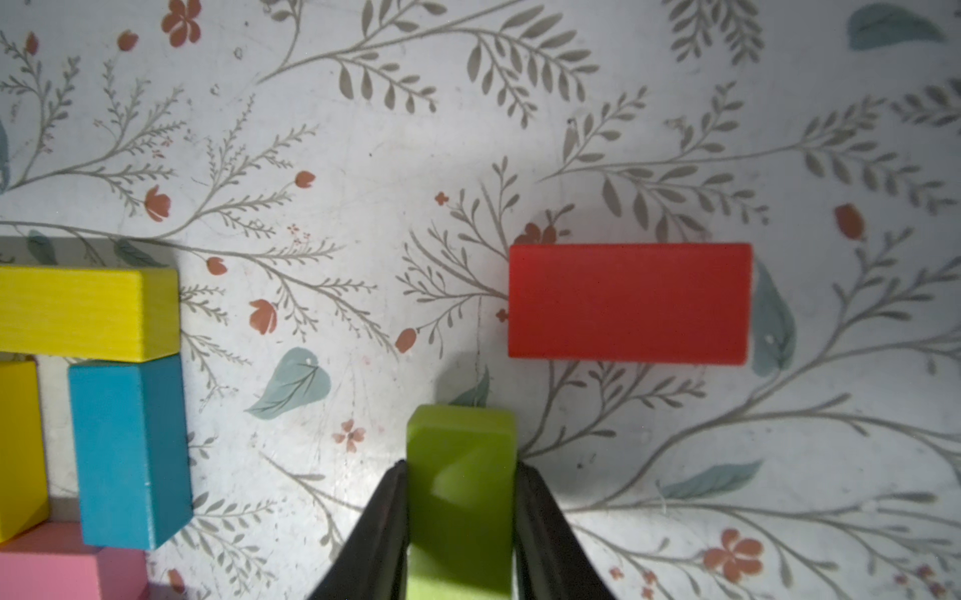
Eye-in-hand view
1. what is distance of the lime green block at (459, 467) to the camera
8.9 centimetres
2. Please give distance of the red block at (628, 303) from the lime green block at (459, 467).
6.0 centimetres
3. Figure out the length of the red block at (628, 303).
6.0 centimetres
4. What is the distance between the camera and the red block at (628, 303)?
8.7 centimetres
